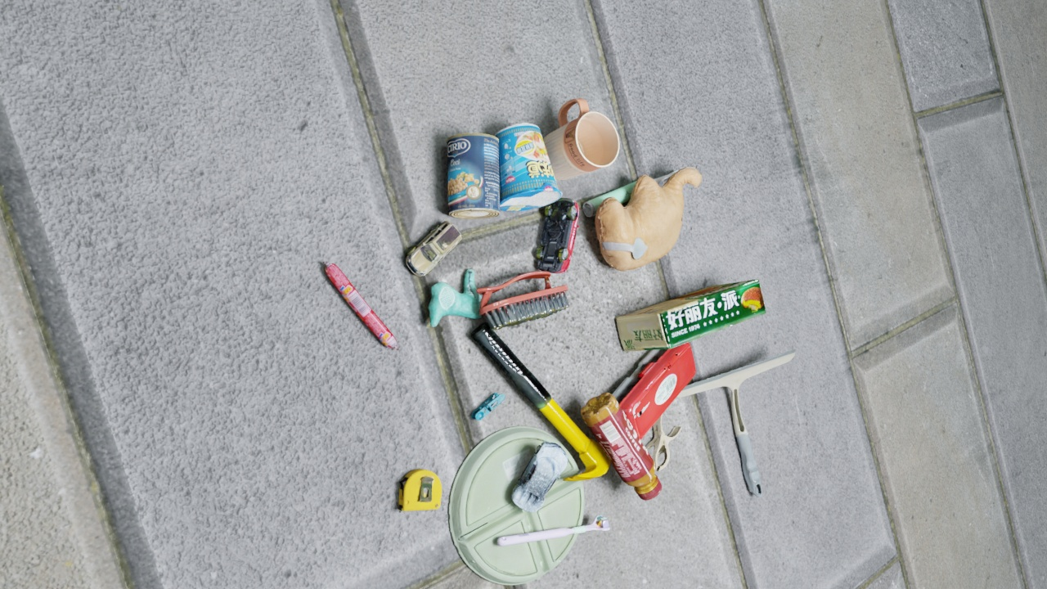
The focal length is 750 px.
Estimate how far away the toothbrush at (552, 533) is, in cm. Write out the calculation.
Opposite edges: (495, 540), (609, 522)
Actual size parallel to the image plane ≈ 16.8 cm
Size in pixels = √((609 − 495)² + (540 − 522)²) = 115 px
Depth = focal length × actual size / size in pixels = 750 × 16.8 / 115 = 109.6 cm
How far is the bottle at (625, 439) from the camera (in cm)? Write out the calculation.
Opposite edges: (592, 397), (655, 496)
Actual size parallel to the image plane ≈ 17.6 cm
Size in pixels = √((655 − 592)² + (496 − 397)²) = 117 px
Depth = focal length × actual size / size in pixels = 750 × 17.6 / 117 = 112.8 cm
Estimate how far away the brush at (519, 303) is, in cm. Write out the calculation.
Opposite edges: (479, 313), (567, 287)
Actual size parallel to the image plane ≈ 13.5 cm
Size in pixels = √((567 − 479)² + (313 − 287)²) = 92 px
Depth = focal length × actual size / size in pixels = 750 × 13.5 / 92 = 110.1 cm
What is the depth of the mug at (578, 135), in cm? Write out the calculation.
Opposite edges: (569, 100), (592, 171)
Actual size parallel to the image plane ≈ 11.6 cm
Size in pixels = √((592 − 569)² + (171 − 100)²) = 75 px
Depth = focal length × actual size / size in pixels = 750 × 11.6 / 75 = 116.0 cm
